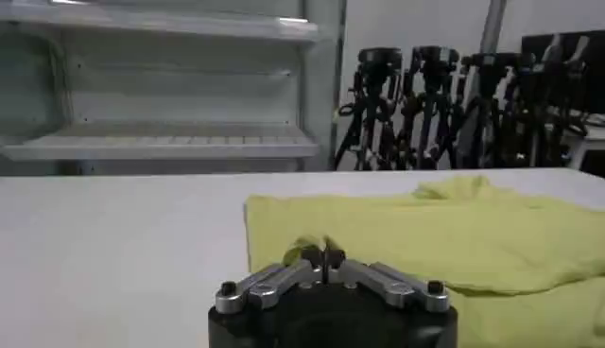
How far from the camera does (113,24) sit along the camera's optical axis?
0.826 meters

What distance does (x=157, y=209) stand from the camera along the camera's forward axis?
0.414 metres

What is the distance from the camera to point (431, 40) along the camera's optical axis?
164.5 cm

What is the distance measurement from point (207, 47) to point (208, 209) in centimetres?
101.8

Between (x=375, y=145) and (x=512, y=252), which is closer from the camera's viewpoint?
(x=512, y=252)

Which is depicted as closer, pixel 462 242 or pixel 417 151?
pixel 462 242

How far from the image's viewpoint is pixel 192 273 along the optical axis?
0.290 meters

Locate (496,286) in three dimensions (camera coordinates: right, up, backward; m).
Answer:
(0.172, -0.096, -0.276)

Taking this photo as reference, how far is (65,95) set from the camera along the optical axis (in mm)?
1165

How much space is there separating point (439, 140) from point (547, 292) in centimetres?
126.0

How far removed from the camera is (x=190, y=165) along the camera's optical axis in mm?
1304

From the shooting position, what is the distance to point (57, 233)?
1.126ft

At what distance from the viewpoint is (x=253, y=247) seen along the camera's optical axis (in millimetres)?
333

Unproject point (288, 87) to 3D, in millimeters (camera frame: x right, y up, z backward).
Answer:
(-63, 390, -1345)

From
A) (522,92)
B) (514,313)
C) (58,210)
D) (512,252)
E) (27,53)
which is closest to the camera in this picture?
(514,313)

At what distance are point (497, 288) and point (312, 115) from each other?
92.5cm

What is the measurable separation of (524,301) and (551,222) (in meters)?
0.222

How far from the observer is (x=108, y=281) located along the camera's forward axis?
275mm

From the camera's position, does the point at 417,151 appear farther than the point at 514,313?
Yes

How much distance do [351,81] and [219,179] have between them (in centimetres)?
118.1

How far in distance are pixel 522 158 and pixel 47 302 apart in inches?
57.58

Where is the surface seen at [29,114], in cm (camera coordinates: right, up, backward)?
(-94.0, 21.7, -106.3)

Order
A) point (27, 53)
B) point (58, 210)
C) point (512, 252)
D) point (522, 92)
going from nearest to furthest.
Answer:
point (512, 252) < point (58, 210) < point (27, 53) < point (522, 92)
